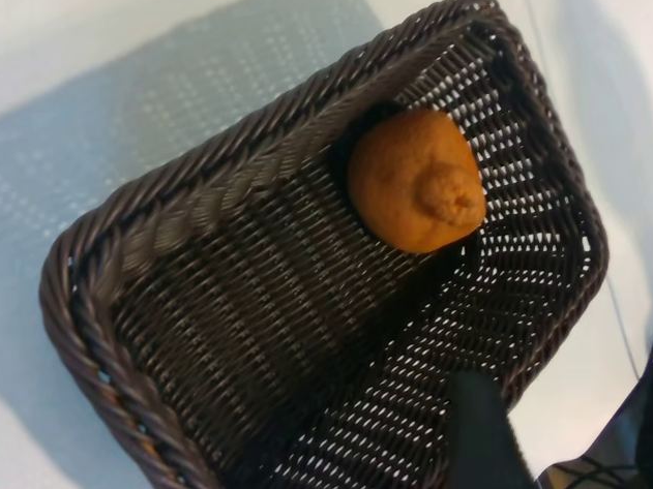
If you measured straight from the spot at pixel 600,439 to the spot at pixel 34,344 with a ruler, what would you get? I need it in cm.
45.6
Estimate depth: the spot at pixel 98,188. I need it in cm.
25.2
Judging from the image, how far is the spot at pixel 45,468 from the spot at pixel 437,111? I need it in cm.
26.0
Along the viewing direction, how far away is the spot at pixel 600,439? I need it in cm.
47.9
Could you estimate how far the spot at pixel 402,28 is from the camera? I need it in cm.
23.2
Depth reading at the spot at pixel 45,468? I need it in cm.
25.0
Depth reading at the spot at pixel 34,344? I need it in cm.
24.7
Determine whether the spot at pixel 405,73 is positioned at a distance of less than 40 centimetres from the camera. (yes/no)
Yes.
